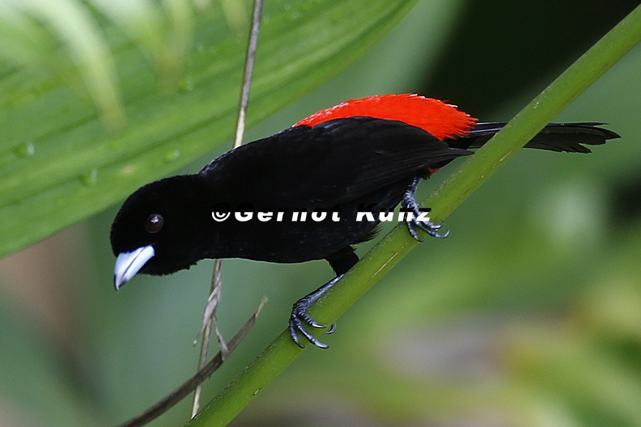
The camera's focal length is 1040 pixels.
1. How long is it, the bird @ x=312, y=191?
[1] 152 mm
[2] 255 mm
[1]
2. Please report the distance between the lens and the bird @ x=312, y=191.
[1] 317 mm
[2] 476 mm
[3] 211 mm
[1]
